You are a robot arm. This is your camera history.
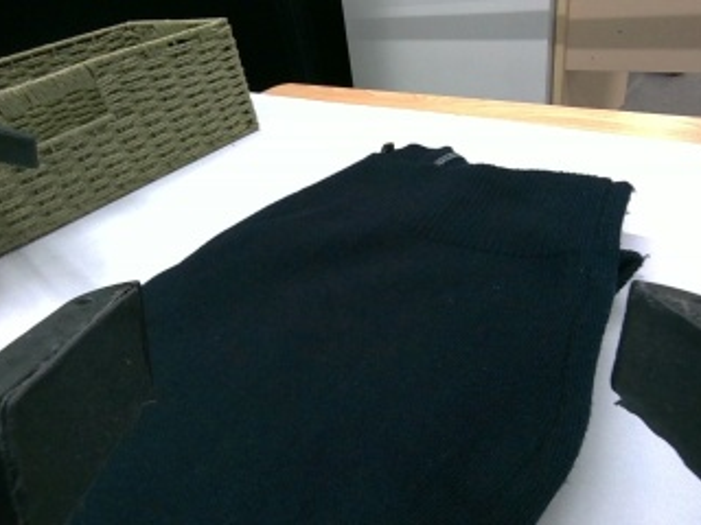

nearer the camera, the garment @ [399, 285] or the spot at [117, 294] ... The spot at [117, 294].
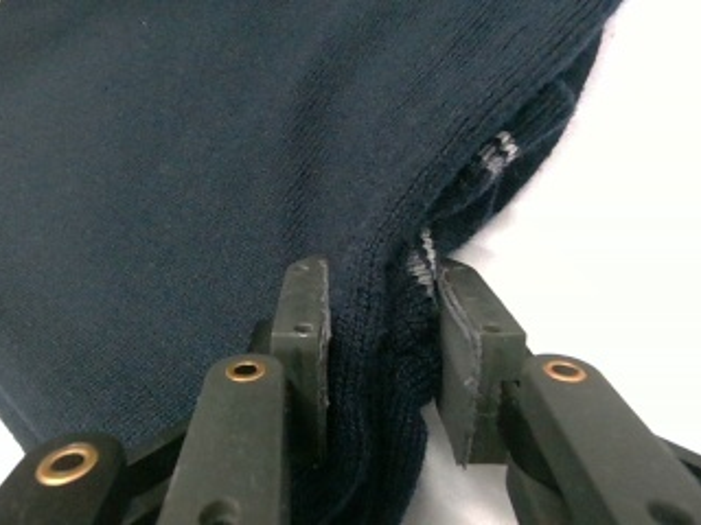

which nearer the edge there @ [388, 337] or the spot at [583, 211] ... The edge there @ [388, 337].
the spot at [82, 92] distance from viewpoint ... 175 millimetres.
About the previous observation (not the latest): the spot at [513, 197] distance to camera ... 274 millimetres.
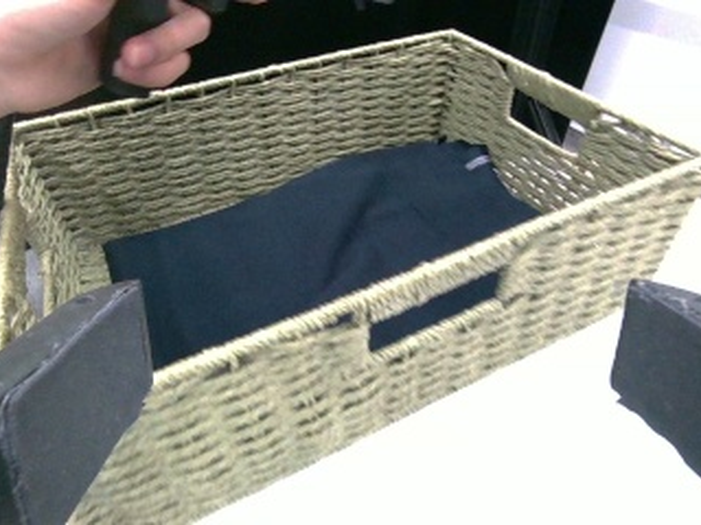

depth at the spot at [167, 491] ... 214 millimetres.
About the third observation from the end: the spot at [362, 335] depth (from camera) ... 229 millimetres.
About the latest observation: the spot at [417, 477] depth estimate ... 261 millimetres.
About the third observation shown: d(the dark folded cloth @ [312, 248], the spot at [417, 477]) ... 180 millimetres.
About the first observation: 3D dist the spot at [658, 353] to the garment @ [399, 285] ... 173 millimetres.
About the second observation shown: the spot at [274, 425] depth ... 56 millimetres.
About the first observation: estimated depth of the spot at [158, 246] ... 360 millimetres.
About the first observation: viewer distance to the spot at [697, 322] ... 72 millimetres.
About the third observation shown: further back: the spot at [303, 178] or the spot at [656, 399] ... The spot at [303, 178].
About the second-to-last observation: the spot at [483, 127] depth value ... 91 millimetres.
